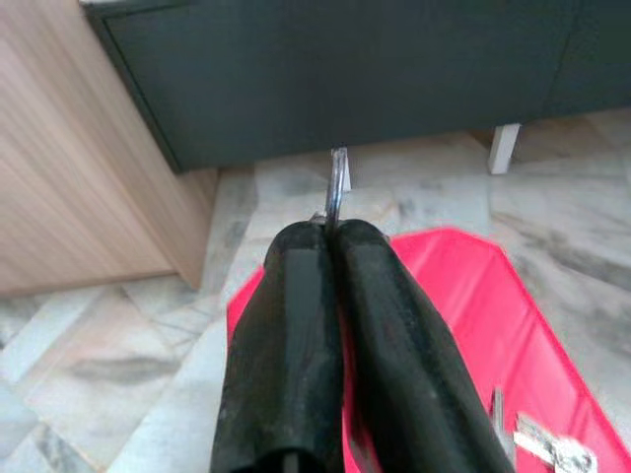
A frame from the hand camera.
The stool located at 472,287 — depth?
approximately 13 inches
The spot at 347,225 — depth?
approximately 3 inches
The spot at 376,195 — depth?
approximately 41 inches
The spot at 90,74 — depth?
approximately 25 inches
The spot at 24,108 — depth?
approximately 22 inches
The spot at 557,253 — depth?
approximately 33 inches
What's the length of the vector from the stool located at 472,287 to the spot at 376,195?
approximately 28 inches
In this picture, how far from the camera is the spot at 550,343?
approximately 12 inches
